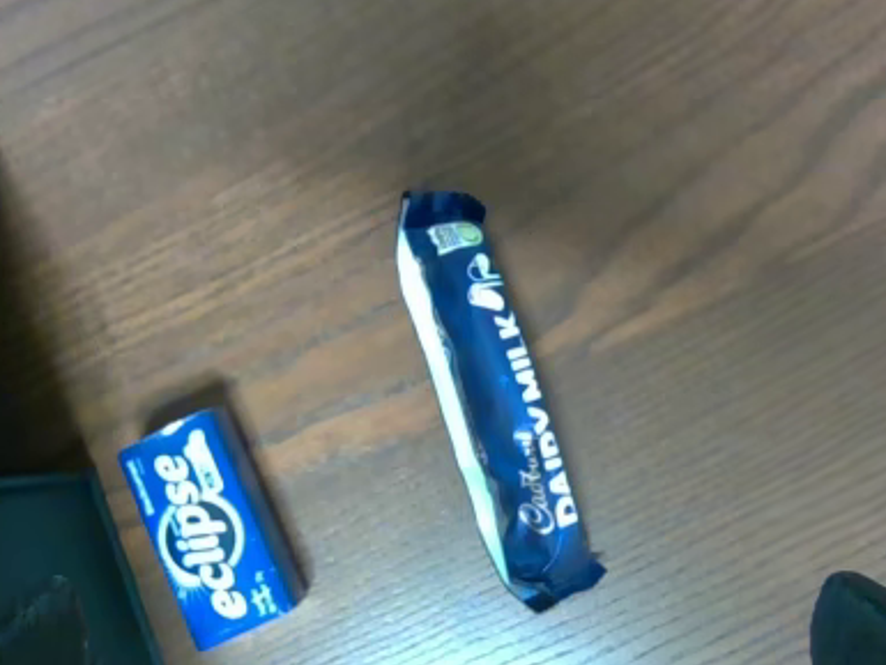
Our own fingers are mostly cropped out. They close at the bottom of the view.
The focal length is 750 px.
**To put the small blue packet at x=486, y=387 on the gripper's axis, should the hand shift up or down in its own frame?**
Down

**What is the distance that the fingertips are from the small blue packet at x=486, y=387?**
About 158 mm

